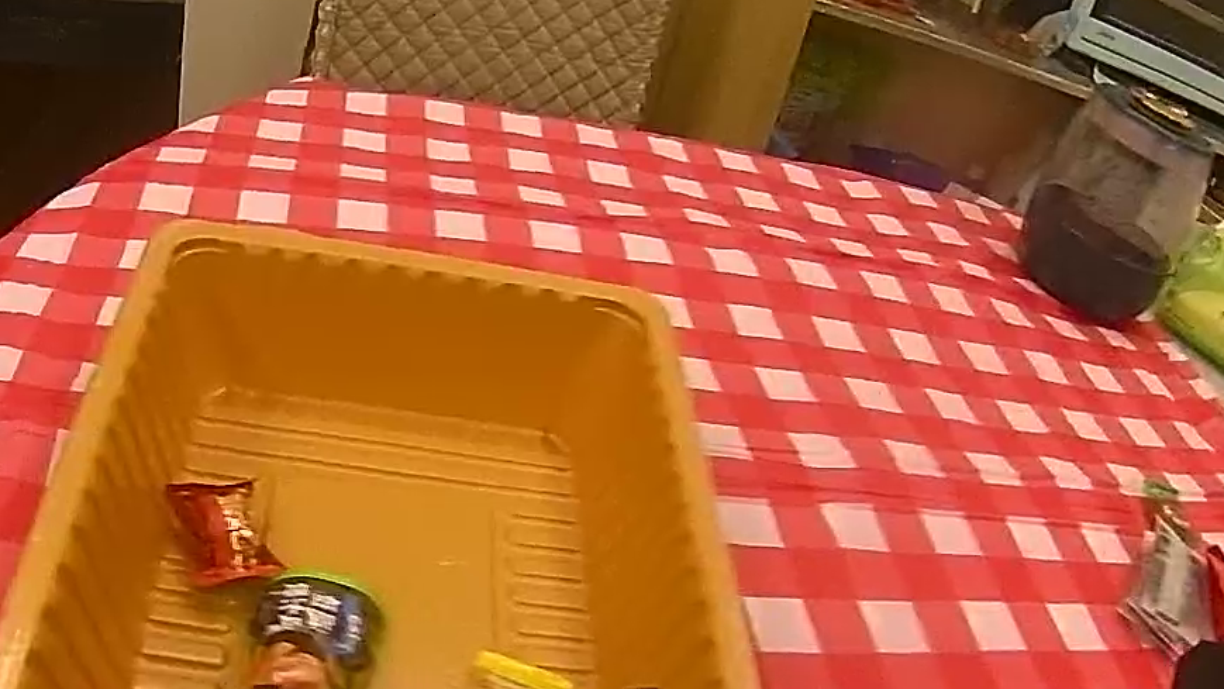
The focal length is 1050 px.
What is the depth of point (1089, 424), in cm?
57.6
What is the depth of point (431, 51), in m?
1.26
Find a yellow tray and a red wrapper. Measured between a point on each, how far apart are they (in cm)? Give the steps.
Yellow tray: at (455, 436), depth ≈ 45.4 cm
Red wrapper: at (220, 537), depth ≈ 36.5 cm
Difference across the image ≈ 9.1 cm
Depth difference = 45.4 - 36.5 = 8.9 cm
Total distance = sqrt(difference across the image^2 + depth difference^2) = sqrt(9.1^2 + 8.9^2) = 12.7 cm
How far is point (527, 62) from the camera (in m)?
1.28
